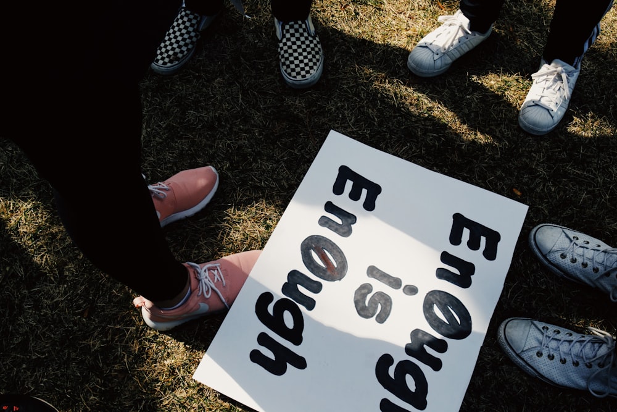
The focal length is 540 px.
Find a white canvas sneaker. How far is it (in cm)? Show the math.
Location: (444, 46)
Edge pixels: (410, 70), (492, 26)
Size in pixels = sqrt((492 - 410)^2 + (70 - 26)^2) = 93 px
Physical size ≈ 22.2 cm
Depth = focal length * physical size / size in pixels = 540 * 22.2 / 93 = 128.9 cm
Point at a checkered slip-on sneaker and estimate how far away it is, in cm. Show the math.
Location: (299, 52)
Edge pixels: (294, 21), (306, 87)
Size in pixels = sqrt((306 - 294)^2 + (87 - 21)^2) = 67 px
Physical size ≈ 15.9 cm
Depth = focal length * physical size / size in pixels = 540 * 15.9 / 67 = 128.1 cm
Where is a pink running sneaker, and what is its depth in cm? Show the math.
Location: (203, 291)
Edge pixels: (147, 324), (261, 251)
Size in pixels = sqrt((261 - 147)^2 + (324 - 251)^2) = 135 px
Physical size ≈ 26.9 cm
Depth = focal length * physical size / size in pixels = 540 * 26.9 / 135 = 107.6 cm
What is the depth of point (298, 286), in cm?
112.0
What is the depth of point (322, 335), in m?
1.085
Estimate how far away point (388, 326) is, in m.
1.088
